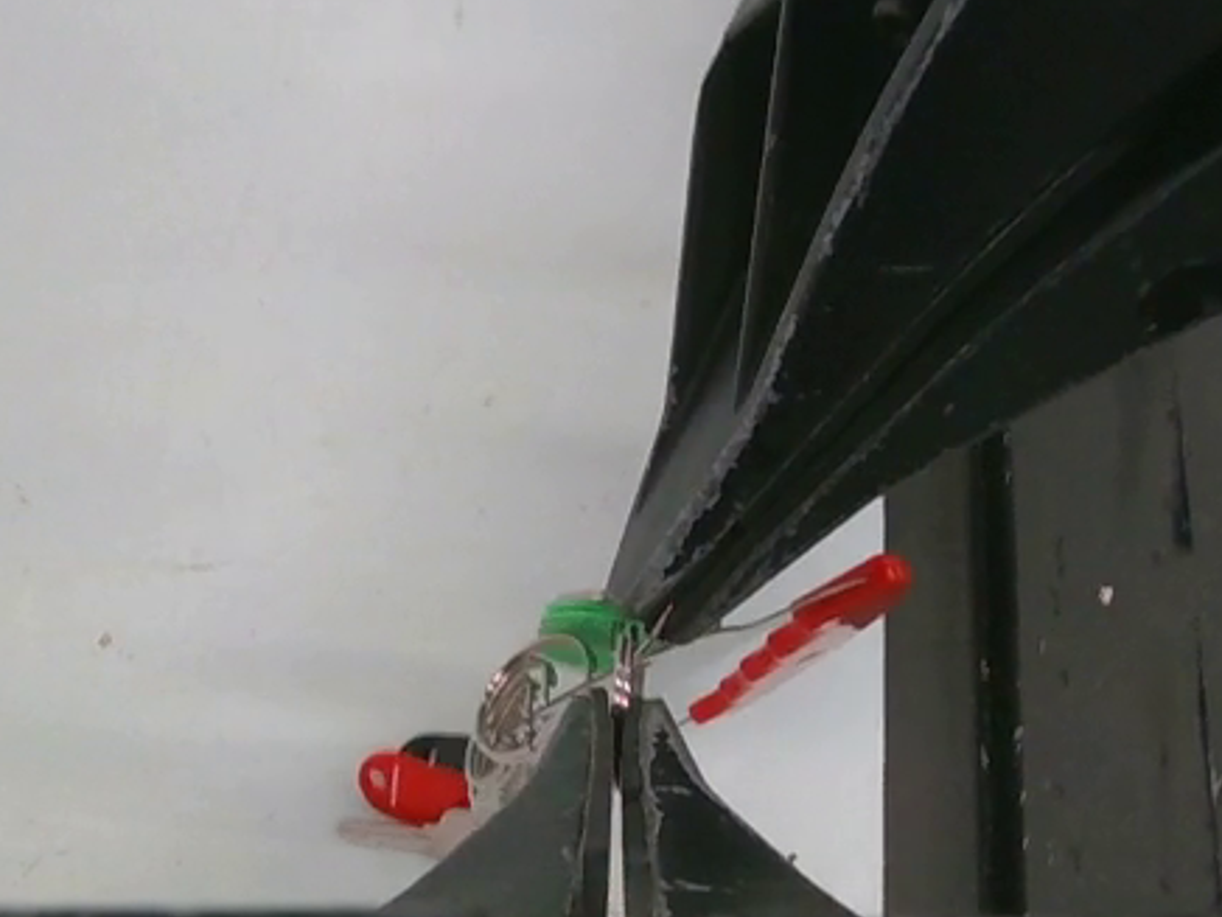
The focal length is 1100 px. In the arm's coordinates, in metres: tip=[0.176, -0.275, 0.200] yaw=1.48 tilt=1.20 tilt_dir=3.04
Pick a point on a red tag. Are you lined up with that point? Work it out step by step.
Red tag: at (410, 789)
Spot straight below the gripper: (612, 846)
Offset right in the image ~ -0.061 m
Offset up in the image ~ 0.018 m
Image right, in the arm's axes = (cos(yaw), sin(yaw)) = (cos(1.48), sin(1.48)) = (0.091, 0.996)
Image up, in the arm's axes = (-sin(yaw), cos(yaw)) = (-0.996, 0.091)
Move = offset right * image right + offset up * image up = -0.061 * (0.091, 0.996) + 0.018 * (-0.996, 0.091) = (-0.023, -0.059) m
New position = tip + move = (0.176, -0.275) + (-0.023, -0.059) = (0.153, -0.334) m
Distance to move = sqrt((-0.023)**2 + (-0.059)**2) = 0.063 m
Lined up (within 0.02 m)? 0.063 >= 0.02, so no
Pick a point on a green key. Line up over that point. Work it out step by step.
Green key: at (587, 629)
Spot straight below the gripper: (612, 846)
Offset right in the image ~ -0.004 m
Offset up in the image ~ 0.015 m
Image right, in the arm's axes = (cos(yaw), sin(yaw)) = (cos(1.48), sin(1.48)) = (0.091, 0.996)
Image up, in the arm's axes = (-sin(yaw), cos(yaw)) = (-0.996, 0.091)
Move = offset right * image right + offset up * image up = -0.004 * (0.091, 0.996) + 0.015 * (-0.996, 0.091) = (-0.015, -0.003) m
New position = tip + move = (0.176, -0.275) + (-0.015, -0.003) = (0.161, -0.278) m
Distance to move = sqrt((-0.015)**2 + (-0.003)**2) = 0.015 m
Lined up before moving (within 0.02 m)? 0.015 < 0.02, so yes
